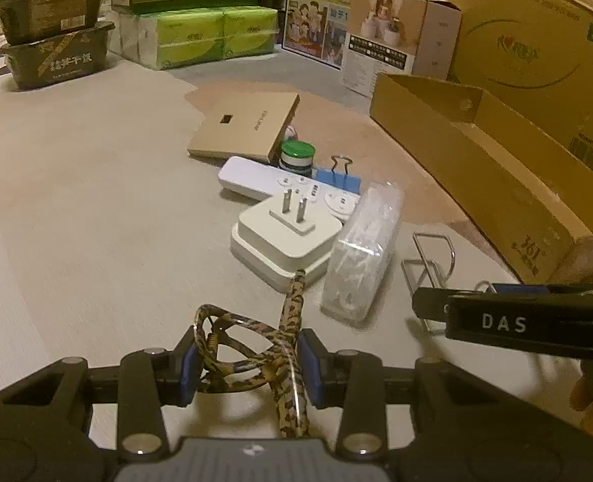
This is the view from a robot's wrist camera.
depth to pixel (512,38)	18 in
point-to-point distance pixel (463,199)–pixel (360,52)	13 in
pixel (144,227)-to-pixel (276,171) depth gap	2 in
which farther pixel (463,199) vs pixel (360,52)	Pixel (360,52)
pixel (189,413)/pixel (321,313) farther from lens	Pixel (321,313)
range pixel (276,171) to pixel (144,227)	5 in
